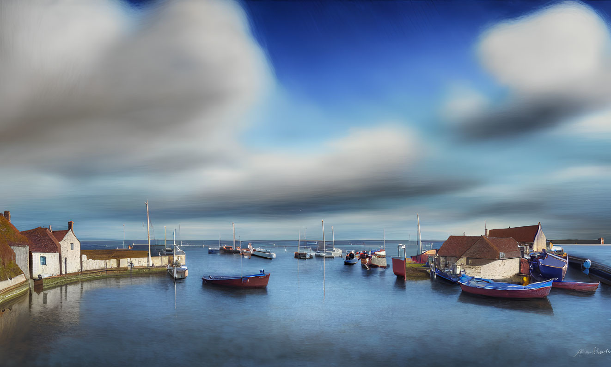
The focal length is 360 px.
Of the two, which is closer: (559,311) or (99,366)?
(99,366)

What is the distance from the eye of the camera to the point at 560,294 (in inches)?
2298

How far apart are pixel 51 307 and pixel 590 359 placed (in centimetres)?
5830

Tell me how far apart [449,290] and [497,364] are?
36.7 m

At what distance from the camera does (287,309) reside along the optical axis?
48.2 metres

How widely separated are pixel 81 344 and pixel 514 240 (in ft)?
257

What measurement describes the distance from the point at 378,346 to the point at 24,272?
59.0m

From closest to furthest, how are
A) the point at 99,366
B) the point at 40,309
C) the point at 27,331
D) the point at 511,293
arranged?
the point at 99,366 < the point at 27,331 < the point at 40,309 < the point at 511,293

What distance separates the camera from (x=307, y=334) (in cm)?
3616

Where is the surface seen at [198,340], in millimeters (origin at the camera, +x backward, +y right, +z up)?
(-33500, -10124, -14805)

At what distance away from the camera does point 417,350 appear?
31250 millimetres

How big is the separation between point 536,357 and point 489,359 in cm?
423

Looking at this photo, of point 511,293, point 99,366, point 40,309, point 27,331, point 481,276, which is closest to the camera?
point 99,366

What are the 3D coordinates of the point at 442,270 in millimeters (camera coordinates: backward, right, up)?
(-78375, 30104, -19051)

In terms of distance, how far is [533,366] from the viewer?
27.7 m

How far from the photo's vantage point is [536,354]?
3036cm

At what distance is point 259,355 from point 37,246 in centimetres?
5483

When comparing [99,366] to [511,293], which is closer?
[99,366]

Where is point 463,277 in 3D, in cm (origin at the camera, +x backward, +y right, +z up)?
(-6166, 2737, -1635)

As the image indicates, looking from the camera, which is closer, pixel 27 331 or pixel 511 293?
pixel 27 331

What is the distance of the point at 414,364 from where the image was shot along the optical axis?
27828mm

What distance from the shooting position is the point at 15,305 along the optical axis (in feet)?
152

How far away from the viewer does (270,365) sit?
90.4 feet
